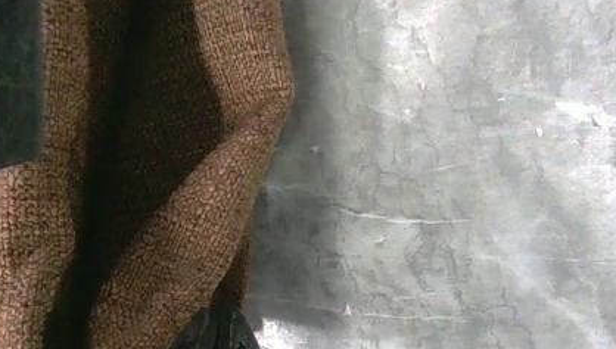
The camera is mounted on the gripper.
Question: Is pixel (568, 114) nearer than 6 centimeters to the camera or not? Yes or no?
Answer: no

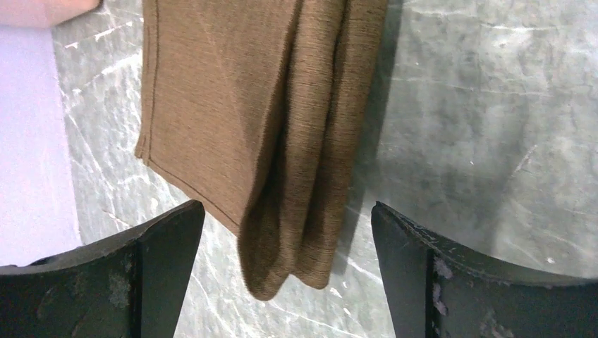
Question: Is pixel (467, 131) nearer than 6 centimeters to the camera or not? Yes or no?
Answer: no

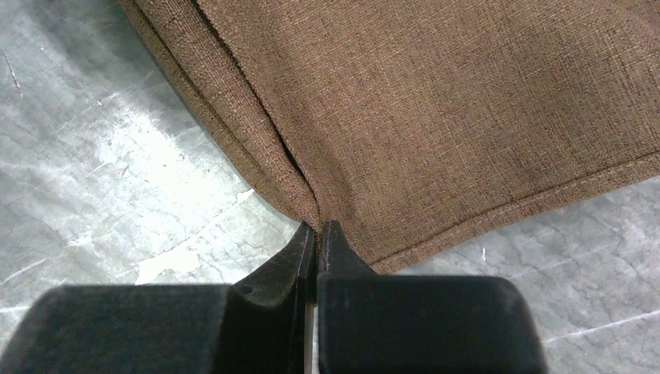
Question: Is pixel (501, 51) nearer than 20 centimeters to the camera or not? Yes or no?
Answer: yes

